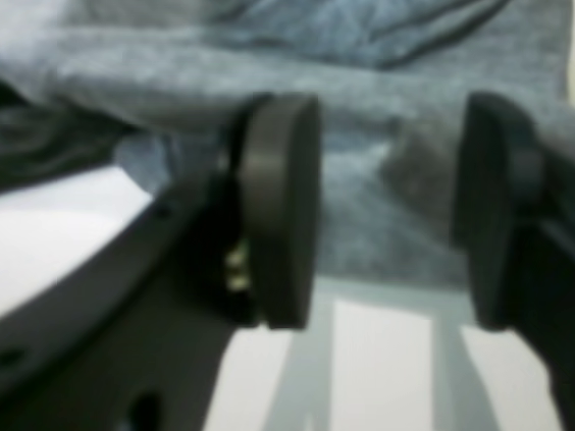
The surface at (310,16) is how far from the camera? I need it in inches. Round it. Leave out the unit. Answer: 7
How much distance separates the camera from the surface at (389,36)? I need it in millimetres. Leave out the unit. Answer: 162
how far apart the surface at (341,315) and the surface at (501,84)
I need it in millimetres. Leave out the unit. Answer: 90
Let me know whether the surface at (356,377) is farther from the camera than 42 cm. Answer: no
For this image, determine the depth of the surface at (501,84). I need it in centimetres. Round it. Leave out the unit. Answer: 15
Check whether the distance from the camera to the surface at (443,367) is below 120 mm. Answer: no
